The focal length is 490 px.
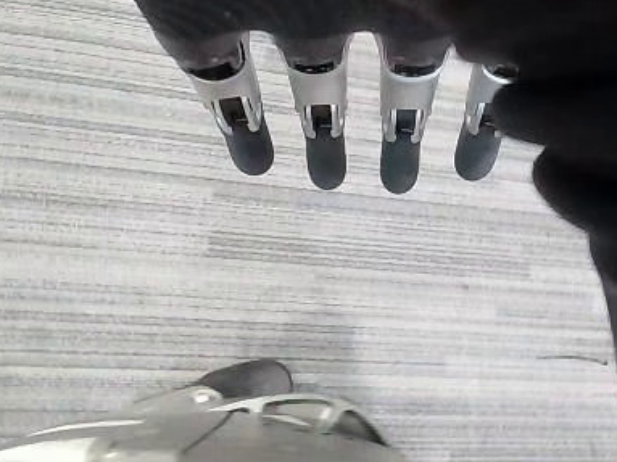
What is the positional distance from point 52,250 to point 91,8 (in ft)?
0.911

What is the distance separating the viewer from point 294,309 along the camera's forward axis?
1.909 feet

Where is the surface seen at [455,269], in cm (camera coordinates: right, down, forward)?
(18.6, 4.8, 60.2)

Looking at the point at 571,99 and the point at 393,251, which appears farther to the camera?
the point at 393,251

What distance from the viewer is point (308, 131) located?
0.568 ft

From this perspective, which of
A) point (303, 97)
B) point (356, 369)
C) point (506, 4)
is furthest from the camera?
point (356, 369)

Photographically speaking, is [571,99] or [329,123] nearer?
[571,99]

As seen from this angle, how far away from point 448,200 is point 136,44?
1.335ft

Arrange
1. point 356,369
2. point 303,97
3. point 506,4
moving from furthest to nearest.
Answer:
point 356,369, point 303,97, point 506,4

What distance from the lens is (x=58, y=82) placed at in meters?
0.617

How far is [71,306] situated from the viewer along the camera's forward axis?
571 mm

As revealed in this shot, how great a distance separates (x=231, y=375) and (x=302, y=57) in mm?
481

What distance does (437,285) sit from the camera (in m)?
0.597

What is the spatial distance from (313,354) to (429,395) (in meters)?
0.153

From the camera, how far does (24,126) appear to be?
606 millimetres

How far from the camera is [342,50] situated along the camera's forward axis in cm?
12.6

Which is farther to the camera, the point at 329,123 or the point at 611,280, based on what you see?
the point at 329,123

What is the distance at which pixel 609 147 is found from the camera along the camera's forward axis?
58 millimetres

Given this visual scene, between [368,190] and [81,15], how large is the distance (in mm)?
375

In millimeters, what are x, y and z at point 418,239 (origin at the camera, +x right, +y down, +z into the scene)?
(138, 9, 606)

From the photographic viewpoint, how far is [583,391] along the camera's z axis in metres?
0.584

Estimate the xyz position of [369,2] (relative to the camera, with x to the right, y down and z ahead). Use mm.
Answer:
(11, -38, 88)

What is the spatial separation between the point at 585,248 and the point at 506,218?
119 mm
